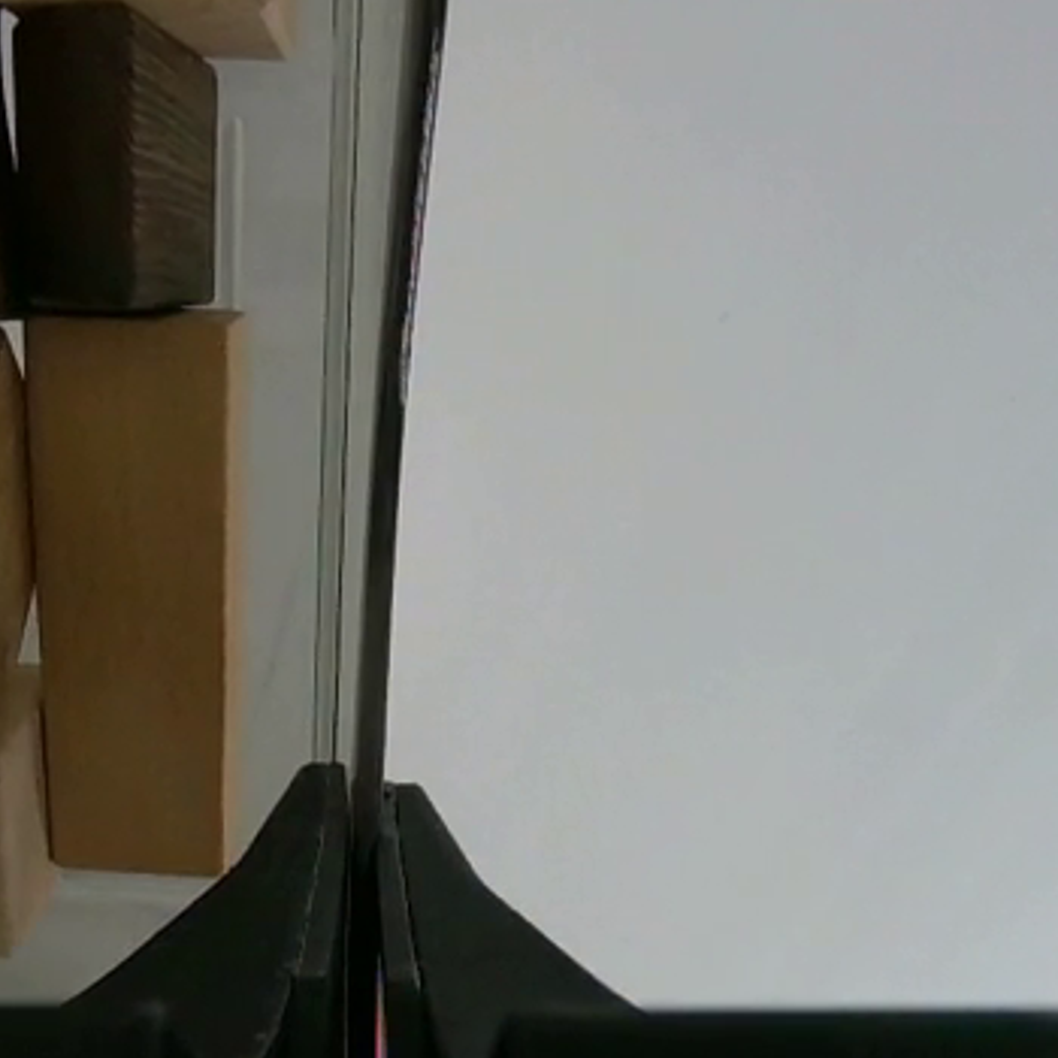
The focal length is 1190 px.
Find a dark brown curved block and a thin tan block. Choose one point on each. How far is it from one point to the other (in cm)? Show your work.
Dark brown curved block: at (113, 95), depth ≈ 11.1 cm
Thin tan block: at (131, 397), depth ≈ 12.5 cm
Gap in the image plane ≈ 2.6 cm
Depth gap = 12.5 − 11.1 = 1.4 cm
Straight-line distance = √(gap in the image plane² + depth gap²) = √(2.6² + 1.4²) = 3.0 cm
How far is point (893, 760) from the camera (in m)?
0.697
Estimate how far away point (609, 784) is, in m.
0.747
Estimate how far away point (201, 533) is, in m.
0.130
